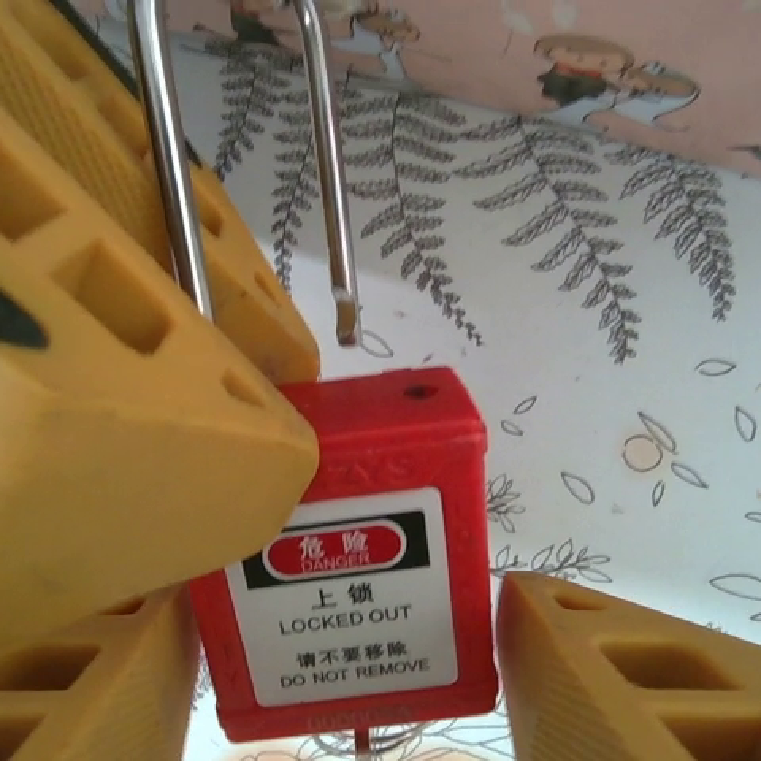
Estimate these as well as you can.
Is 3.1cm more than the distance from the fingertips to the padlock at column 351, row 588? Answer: yes
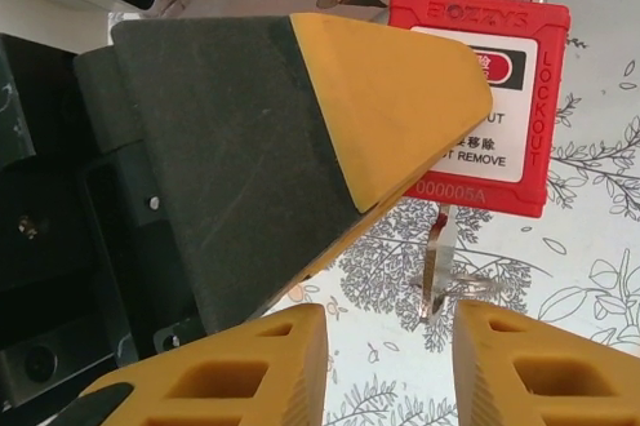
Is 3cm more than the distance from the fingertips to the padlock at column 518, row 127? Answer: no
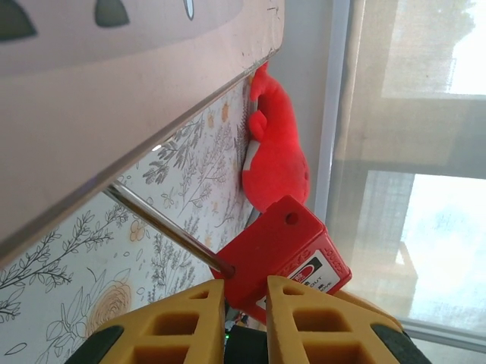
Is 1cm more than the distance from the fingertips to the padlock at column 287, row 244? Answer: no
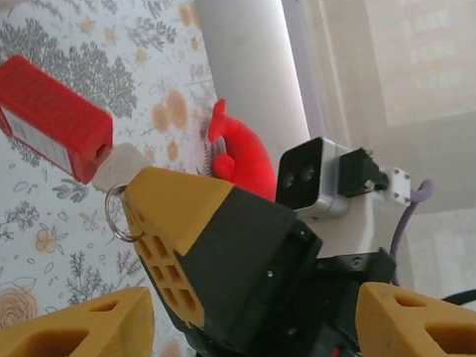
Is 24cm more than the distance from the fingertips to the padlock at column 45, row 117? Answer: yes
